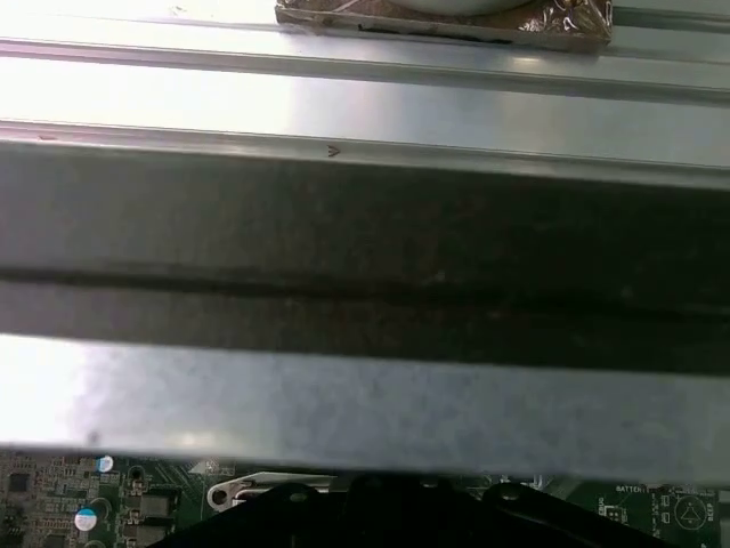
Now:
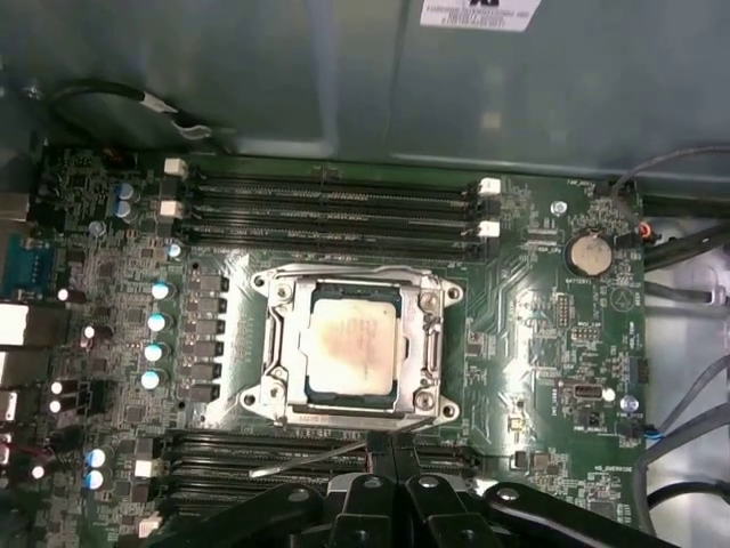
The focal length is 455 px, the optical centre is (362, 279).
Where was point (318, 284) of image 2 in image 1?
hidden
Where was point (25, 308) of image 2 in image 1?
out of view
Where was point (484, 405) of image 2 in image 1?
out of view
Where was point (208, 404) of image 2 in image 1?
out of view
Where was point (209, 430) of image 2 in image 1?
out of view
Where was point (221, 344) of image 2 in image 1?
out of view
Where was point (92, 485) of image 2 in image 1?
out of view
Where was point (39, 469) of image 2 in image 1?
out of view
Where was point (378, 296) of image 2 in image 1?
hidden
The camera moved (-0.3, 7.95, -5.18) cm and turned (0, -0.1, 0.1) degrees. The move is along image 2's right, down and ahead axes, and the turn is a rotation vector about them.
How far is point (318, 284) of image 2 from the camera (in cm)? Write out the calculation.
In image 1: hidden, so can't triangulate
Depth by eye ≈ 21.6 cm
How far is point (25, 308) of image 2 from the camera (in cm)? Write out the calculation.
In image 1: out of view, so can't triangulate
Depth by eye ≈ 18.6 cm
